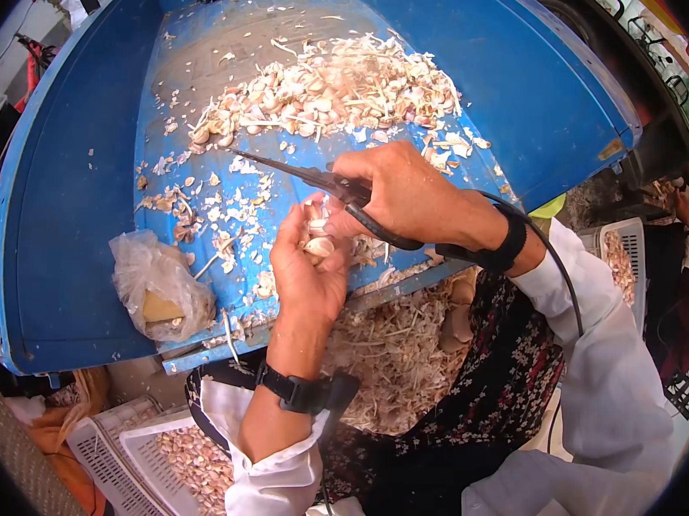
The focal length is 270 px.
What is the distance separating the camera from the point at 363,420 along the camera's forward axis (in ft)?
2.033

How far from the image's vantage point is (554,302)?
0.628 ft

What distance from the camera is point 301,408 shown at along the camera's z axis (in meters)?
0.228

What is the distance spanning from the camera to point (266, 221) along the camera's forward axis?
335 millimetres

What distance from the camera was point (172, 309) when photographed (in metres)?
0.275

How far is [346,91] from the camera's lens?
351mm

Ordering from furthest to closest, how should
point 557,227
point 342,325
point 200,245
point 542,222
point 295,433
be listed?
point 542,222
point 342,325
point 200,245
point 295,433
point 557,227

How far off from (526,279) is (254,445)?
0.986 ft

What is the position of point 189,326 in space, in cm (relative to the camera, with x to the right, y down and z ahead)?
(-18.3, 8.3, 26.8)

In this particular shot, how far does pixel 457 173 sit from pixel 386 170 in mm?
238

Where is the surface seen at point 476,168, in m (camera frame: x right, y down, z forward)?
(0.211, -0.140, 0.366)

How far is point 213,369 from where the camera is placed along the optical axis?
26.6cm

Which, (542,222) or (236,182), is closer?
(236,182)

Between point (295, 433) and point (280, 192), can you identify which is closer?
point (295, 433)

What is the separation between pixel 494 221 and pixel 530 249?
0.141 ft

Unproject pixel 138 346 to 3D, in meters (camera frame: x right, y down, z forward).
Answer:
(-0.269, 0.120, 0.255)

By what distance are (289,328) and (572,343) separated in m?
0.292

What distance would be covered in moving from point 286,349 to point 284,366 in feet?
0.055

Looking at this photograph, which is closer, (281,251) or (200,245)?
(281,251)

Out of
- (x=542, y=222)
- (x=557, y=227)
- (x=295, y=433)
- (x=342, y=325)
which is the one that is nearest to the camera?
(x=557, y=227)

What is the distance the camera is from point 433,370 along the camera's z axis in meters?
0.587

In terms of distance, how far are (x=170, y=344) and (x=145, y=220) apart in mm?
199

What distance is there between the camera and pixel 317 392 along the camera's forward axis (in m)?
0.243
